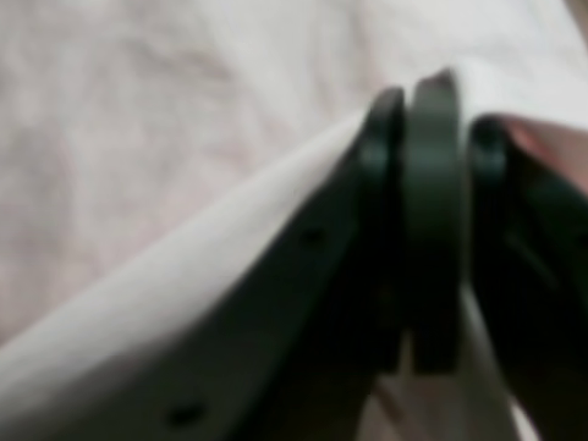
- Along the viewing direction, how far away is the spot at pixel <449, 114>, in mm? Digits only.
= 98
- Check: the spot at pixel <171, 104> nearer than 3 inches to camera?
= No.
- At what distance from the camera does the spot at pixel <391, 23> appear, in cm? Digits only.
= 15.7
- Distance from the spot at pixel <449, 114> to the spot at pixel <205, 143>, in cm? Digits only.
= 7.9
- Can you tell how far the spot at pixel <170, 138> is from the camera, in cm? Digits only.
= 16.7
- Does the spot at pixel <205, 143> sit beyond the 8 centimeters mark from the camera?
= Yes.
